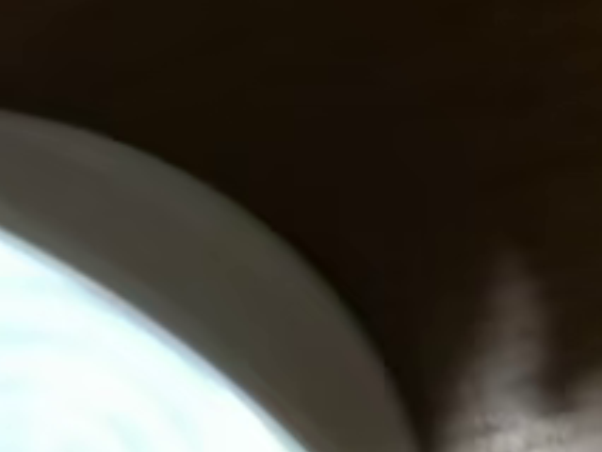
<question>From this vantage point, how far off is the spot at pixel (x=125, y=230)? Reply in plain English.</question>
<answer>The depth of the spot at pixel (x=125, y=230) is 10.8cm.</answer>
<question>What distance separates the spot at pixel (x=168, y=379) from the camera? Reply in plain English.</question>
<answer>The spot at pixel (x=168, y=379) has a depth from the camera of 11.3cm.</answer>
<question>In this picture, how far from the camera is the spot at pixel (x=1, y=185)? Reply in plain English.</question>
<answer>The estimated depth of the spot at pixel (x=1, y=185) from the camera is 11.0cm.</answer>
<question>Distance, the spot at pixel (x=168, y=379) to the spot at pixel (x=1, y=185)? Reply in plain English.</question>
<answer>The real-world distance between the spot at pixel (x=168, y=379) and the spot at pixel (x=1, y=185) is approximately 2.9cm.</answer>
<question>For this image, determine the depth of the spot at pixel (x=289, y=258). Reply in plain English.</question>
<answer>Along the camera's viewing axis, the spot at pixel (x=289, y=258) is 10.7cm out.</answer>
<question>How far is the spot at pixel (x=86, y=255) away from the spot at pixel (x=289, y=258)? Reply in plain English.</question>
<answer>Straight-line distance, the spot at pixel (x=86, y=255) to the spot at pixel (x=289, y=258): 2.3cm.</answer>
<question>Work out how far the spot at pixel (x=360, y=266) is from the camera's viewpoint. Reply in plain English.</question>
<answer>The photo places the spot at pixel (x=360, y=266) at a depth of 10.6cm.</answer>
